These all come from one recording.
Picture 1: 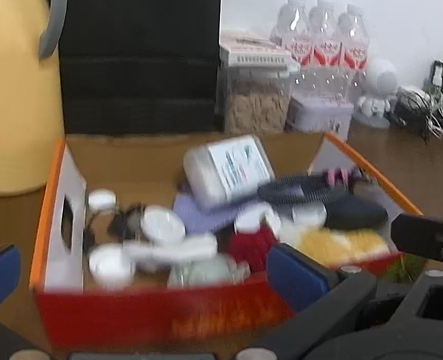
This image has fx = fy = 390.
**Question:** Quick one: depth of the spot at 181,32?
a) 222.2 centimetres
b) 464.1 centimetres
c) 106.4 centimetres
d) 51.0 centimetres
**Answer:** d) 51.0 centimetres

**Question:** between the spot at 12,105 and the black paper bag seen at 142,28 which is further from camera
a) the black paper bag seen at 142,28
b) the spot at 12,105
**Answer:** a) the black paper bag seen at 142,28

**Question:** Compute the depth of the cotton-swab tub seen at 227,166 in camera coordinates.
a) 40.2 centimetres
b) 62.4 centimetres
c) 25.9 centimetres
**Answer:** a) 40.2 centimetres

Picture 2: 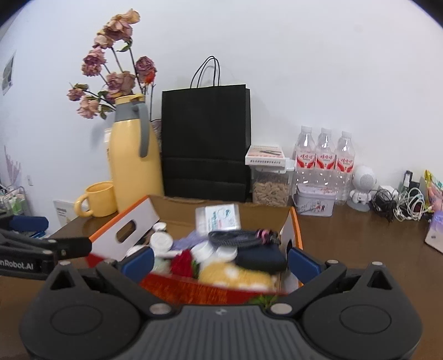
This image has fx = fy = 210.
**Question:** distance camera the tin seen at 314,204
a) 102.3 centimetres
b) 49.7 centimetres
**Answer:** b) 49.7 centimetres

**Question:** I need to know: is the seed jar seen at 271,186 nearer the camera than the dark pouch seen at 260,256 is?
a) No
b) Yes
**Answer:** a) No

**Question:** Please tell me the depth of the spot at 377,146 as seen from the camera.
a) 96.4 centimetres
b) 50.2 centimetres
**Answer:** b) 50.2 centimetres

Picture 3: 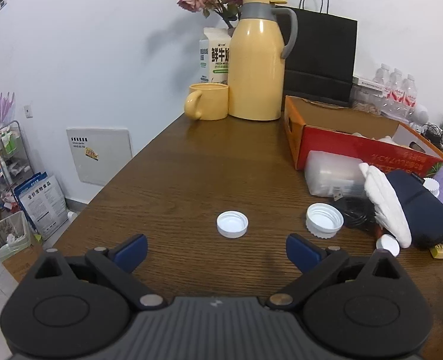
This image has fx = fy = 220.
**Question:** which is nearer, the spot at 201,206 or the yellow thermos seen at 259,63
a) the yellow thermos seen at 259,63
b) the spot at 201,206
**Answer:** b) the spot at 201,206

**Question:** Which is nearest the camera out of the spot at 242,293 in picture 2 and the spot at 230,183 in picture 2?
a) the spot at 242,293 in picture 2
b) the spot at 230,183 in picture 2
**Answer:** a) the spot at 242,293 in picture 2

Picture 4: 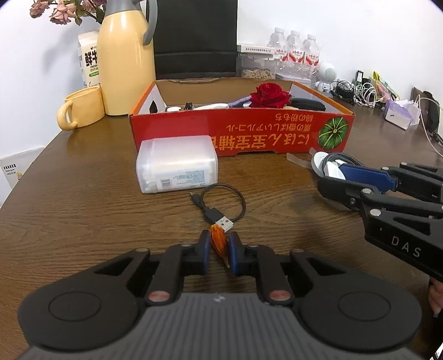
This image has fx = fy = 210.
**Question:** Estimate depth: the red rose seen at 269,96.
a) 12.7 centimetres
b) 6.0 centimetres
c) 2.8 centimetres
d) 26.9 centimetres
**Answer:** d) 26.9 centimetres

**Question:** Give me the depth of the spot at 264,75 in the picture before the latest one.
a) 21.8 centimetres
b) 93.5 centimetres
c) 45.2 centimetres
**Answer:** c) 45.2 centimetres

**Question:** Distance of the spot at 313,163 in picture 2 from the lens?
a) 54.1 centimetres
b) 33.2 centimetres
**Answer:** a) 54.1 centimetres

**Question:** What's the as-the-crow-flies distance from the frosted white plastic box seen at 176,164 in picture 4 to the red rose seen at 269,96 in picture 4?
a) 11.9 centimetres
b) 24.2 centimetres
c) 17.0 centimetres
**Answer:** c) 17.0 centimetres

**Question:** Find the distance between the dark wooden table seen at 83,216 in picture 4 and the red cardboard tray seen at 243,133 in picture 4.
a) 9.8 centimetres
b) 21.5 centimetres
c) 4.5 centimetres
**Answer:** b) 21.5 centimetres

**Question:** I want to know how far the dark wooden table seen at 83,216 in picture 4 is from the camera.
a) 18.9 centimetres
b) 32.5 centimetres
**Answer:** a) 18.9 centimetres

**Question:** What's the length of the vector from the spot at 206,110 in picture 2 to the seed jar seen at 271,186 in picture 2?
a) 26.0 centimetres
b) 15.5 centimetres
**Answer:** a) 26.0 centimetres

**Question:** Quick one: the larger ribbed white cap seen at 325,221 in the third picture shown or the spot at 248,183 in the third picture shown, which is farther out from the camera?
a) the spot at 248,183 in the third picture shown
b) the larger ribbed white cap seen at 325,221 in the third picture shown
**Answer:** a) the spot at 248,183 in the third picture shown

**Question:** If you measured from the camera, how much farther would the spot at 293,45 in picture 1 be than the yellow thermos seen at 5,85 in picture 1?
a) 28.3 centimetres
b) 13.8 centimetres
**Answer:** a) 28.3 centimetres

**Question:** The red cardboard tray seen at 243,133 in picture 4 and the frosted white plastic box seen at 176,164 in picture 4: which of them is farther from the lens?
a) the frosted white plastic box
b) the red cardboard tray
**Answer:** b) the red cardboard tray

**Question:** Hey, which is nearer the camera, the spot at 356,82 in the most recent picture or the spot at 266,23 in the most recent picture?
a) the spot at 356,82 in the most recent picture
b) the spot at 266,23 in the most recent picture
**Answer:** b) the spot at 266,23 in the most recent picture

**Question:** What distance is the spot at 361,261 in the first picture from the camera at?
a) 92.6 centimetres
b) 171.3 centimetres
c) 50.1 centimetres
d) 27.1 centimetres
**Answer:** d) 27.1 centimetres

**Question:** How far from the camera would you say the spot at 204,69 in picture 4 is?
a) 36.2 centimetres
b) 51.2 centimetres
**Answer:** b) 51.2 centimetres

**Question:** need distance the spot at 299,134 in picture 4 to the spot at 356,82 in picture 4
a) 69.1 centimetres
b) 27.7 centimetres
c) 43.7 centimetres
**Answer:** a) 69.1 centimetres

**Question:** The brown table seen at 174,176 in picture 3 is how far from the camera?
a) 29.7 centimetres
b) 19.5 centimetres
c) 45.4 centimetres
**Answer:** a) 29.7 centimetres

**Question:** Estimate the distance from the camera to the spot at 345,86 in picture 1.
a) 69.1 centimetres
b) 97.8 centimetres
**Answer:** a) 69.1 centimetres

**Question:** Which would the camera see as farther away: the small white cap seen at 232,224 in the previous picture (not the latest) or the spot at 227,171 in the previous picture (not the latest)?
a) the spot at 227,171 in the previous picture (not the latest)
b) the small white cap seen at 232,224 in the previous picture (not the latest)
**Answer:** a) the spot at 227,171 in the previous picture (not the latest)

